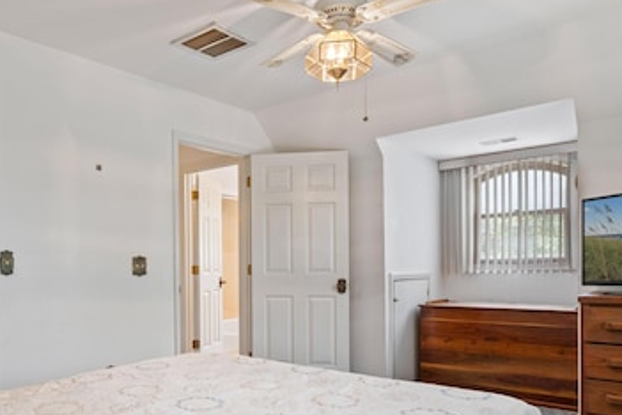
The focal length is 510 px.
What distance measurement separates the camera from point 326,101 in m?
4.21

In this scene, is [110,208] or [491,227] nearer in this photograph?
[110,208]

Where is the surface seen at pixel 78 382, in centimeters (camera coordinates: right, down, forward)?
(-94, 71, 190)

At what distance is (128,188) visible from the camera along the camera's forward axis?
134 inches

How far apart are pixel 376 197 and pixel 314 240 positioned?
0.60 metres

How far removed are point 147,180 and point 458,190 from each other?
9.91 ft

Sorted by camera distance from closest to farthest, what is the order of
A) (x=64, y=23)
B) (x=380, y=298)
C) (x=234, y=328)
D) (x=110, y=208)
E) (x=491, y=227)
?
(x=64, y=23), (x=110, y=208), (x=380, y=298), (x=491, y=227), (x=234, y=328)

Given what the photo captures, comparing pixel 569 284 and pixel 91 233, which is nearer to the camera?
pixel 91 233

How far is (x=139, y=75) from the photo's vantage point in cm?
354

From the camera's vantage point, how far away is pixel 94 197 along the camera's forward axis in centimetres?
318

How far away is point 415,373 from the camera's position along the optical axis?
4.60 meters

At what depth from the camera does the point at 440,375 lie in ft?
14.7

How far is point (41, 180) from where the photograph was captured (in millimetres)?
2899

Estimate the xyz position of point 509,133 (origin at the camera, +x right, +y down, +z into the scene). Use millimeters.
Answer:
(1470, -525, 4356)

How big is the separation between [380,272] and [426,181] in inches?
47.3

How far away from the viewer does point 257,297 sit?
4324mm

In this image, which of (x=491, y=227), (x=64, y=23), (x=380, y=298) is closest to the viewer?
(x=64, y=23)

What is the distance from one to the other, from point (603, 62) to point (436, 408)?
8.19 ft

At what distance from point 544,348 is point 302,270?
1.92 m

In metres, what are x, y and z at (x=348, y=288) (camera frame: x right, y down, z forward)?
(0.29, 0.68, 4.30)

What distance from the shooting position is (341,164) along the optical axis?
440cm

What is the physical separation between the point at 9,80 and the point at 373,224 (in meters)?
2.83

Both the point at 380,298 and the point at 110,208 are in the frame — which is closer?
the point at 110,208
